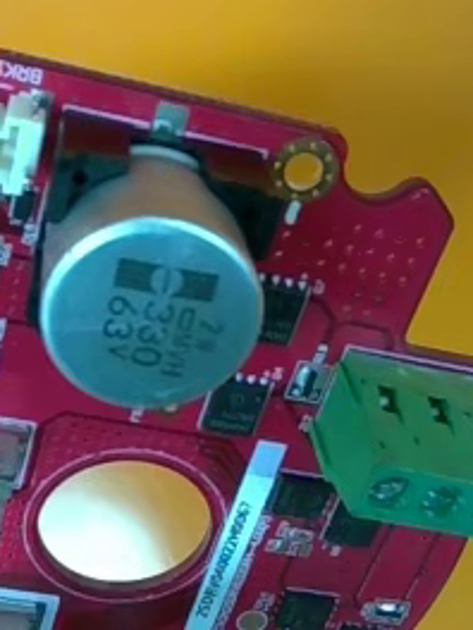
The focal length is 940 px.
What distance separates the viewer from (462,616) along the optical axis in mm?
176

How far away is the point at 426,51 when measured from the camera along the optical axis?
0.131 meters

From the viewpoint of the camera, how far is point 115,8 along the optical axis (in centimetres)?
12.5

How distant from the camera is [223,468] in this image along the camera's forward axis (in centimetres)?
10.3

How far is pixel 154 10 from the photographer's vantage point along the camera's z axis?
12.6 cm

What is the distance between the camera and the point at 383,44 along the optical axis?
0.427 feet

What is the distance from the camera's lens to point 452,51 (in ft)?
0.431

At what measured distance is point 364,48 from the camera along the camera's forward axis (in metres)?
0.130
